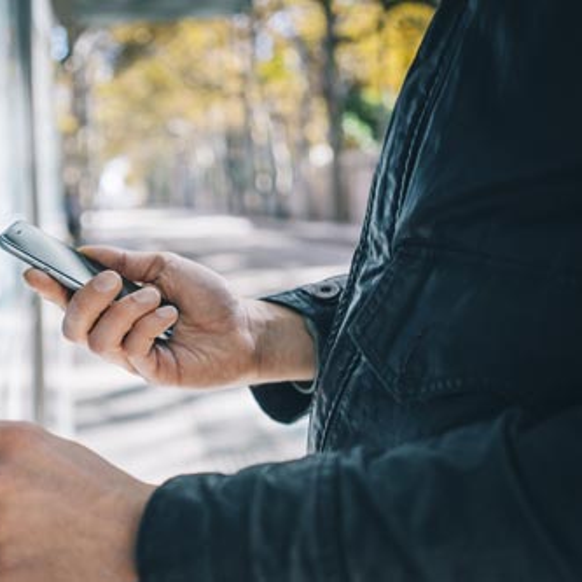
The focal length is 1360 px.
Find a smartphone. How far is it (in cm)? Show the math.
Position in the image: (56, 259)
Opposite edges: (4, 231), (172, 331)
Size in the image = √((172 − 4)² + (331 − 231)²) = 196 px
Real size ≈ 12.0 cm
Depth = focal length × real size ÷ size in the image = 1360 × 12.0 ÷ 196 = 83.3 cm
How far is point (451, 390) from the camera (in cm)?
67.7
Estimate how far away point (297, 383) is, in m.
0.985
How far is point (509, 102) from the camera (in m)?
0.691
